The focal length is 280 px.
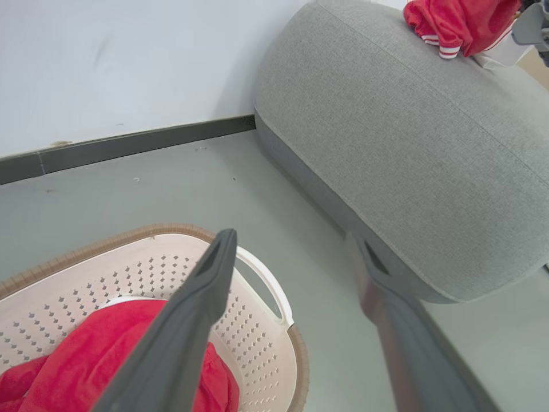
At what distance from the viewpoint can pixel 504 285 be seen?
14.89 inches

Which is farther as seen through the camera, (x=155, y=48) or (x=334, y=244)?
(x=334, y=244)

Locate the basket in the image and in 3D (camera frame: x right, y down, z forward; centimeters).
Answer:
(46, 266), at (-18.3, 4.9, 23.6)

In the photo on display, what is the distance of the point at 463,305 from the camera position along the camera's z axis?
611 millimetres

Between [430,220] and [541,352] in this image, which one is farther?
[541,352]

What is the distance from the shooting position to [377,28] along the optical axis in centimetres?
39.7

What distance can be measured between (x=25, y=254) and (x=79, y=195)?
0.114 meters

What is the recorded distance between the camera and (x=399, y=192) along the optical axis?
0.411 m

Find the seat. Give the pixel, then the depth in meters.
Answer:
[418, 142], 0.370 meters

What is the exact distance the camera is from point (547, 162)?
31.1cm

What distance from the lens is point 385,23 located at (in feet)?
1.335

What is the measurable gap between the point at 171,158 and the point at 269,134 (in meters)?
0.203

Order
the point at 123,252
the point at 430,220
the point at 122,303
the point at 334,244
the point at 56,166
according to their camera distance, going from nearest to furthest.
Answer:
1. the point at 123,252
2. the point at 122,303
3. the point at 430,220
4. the point at 56,166
5. the point at 334,244

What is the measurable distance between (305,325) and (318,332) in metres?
0.023

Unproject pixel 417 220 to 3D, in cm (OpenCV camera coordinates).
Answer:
(21.5, 2.3, 40.8)

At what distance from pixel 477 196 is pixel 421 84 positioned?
167 mm

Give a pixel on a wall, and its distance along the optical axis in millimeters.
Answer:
(75, 74), 384 millimeters

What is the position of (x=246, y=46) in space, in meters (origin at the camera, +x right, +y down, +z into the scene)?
(-0.052, -0.298, 0.520)

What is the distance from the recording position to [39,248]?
395mm

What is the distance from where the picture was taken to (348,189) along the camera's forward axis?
0.479 m
